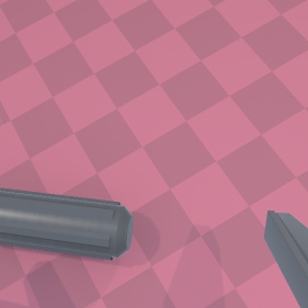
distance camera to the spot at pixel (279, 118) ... 18.1 cm.
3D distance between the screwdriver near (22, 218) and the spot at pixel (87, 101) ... 5.9 cm.
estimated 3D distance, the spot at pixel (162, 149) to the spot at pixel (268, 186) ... 4.1 cm.
